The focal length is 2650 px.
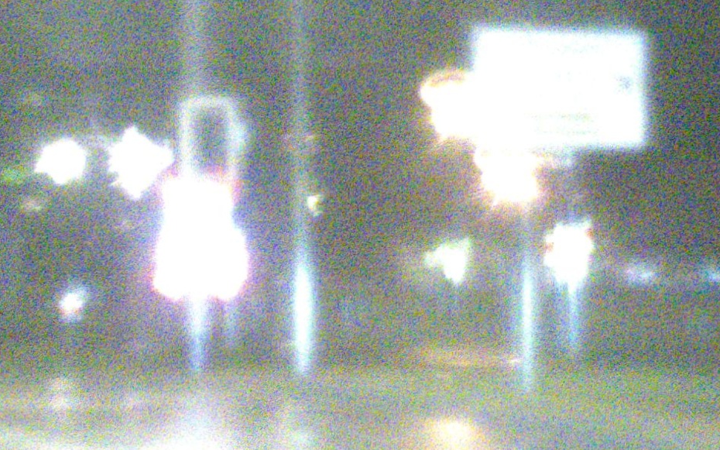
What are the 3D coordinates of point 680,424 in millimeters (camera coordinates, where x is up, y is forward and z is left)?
(-1633, 21700, -2635)

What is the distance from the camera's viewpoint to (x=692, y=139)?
24741 mm

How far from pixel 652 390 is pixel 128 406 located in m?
8.44

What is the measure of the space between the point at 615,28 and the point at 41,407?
31.1 ft

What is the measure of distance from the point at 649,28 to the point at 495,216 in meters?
2.33

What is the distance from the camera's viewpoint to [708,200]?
969 inches

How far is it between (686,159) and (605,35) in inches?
54.4

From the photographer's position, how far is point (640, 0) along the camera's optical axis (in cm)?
2460

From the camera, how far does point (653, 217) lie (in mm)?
24612

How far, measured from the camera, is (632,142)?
81.1 ft

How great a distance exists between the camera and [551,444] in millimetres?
20782

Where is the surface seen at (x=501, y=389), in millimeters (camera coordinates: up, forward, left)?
(-1690, 27275, -1453)

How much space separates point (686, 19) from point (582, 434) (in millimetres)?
3954

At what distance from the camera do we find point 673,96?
24679 millimetres

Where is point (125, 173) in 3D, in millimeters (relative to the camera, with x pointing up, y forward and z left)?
(602, 30970, 2716)

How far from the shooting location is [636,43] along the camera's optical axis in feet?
81.1

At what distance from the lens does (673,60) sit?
2466 centimetres
